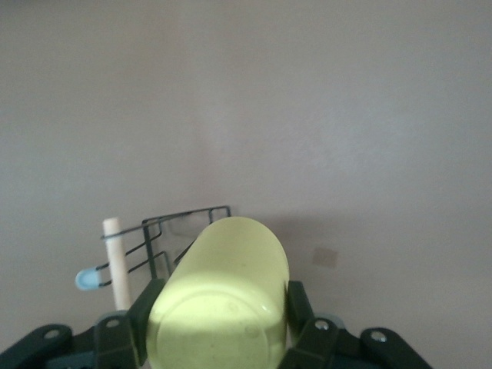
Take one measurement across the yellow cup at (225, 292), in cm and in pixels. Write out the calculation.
Real size ≈ 5.4 cm
Edges: (161, 292), (285, 292)
Size in pixels = 285 - 161 = 124 px
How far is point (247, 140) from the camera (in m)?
0.411
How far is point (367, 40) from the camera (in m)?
0.379
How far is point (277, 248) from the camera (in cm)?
17.5
